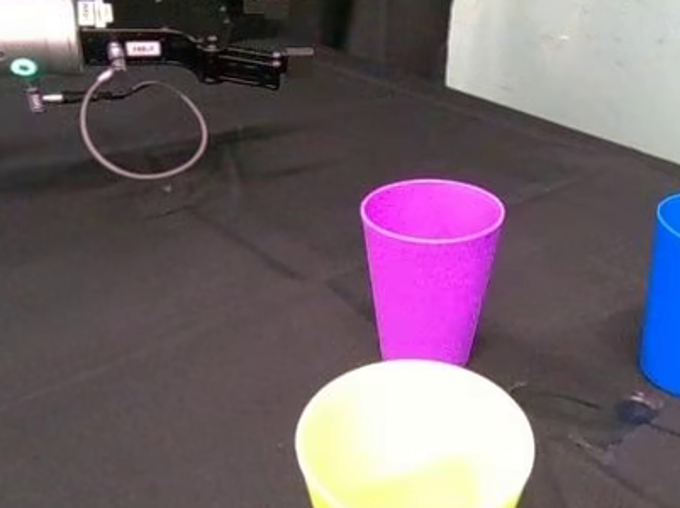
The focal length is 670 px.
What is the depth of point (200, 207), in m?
0.486
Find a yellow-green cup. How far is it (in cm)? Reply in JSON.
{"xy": [414, 449], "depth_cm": 21.3}
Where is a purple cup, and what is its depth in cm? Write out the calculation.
Position in the image: (414, 319)
Edge pixels: (369, 266), (489, 274)
Apparent size = sqrt((489 - 369)**2 + (274 - 266)**2) = 120 px
Actual size ~ 5.3 cm
Distance = focal length * actual size / apparent size = 670 * 5.3 / 120 = 29.6 cm
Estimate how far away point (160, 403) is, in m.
0.314
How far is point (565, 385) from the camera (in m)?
0.322
